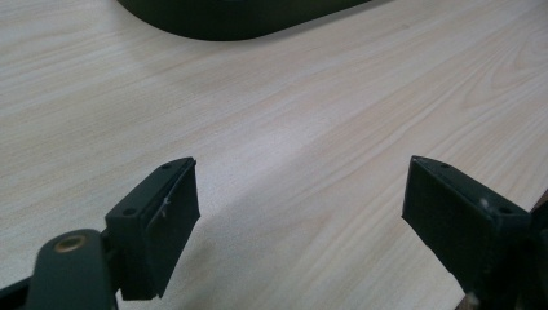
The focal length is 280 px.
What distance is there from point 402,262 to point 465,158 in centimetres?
8.7

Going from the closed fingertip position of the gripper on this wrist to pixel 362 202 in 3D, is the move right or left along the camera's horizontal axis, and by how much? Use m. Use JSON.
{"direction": "right", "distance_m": 0.038}

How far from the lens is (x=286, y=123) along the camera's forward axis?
0.540 feet

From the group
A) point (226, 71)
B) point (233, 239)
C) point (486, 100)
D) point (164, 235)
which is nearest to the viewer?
point (164, 235)

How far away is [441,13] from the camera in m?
0.248

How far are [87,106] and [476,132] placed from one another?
0.787 feet

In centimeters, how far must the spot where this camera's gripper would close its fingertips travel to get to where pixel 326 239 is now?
4.5

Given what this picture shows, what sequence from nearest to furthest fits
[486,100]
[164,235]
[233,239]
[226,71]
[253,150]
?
1. [164,235]
2. [233,239]
3. [253,150]
4. [226,71]
5. [486,100]

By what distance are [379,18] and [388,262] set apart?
18.9 centimetres

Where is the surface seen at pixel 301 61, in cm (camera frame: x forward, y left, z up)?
(18.9, -1.9, 6.3)

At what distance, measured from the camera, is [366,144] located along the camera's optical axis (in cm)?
16.8

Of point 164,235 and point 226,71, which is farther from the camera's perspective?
point 226,71

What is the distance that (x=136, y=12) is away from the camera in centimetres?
17.4

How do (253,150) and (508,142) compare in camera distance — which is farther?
(508,142)

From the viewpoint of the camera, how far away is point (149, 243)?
0.065 m

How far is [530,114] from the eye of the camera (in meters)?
0.209

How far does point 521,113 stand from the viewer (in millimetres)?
208

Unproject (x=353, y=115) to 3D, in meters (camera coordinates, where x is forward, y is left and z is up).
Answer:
(0.176, -0.050, 0.025)

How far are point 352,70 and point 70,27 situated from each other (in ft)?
0.583

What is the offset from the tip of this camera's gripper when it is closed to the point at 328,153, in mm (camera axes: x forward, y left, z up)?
(47, -22, 9)

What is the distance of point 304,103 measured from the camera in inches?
6.83

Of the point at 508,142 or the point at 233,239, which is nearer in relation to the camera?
the point at 233,239

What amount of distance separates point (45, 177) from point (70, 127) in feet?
0.089

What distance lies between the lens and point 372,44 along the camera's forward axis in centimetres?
21.1

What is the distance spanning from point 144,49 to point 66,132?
0.214 feet

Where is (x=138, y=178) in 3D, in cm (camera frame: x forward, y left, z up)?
(13.4, 6.5, -1.1)

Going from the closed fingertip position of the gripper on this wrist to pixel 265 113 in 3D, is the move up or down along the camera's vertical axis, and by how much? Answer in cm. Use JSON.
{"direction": "up", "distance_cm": 3.2}
